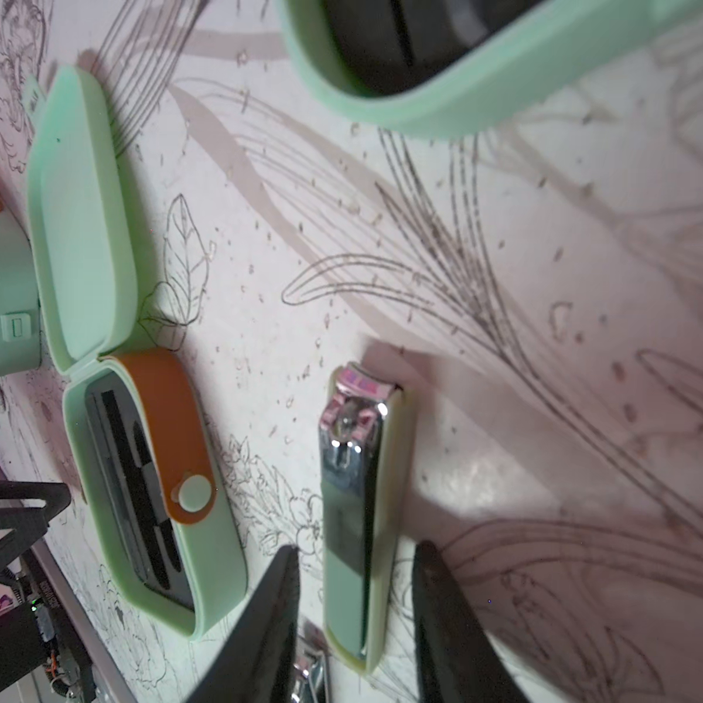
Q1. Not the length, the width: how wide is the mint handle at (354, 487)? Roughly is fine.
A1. Approx. 2 cm

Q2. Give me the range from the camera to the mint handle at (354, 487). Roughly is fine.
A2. Approx. 9 cm

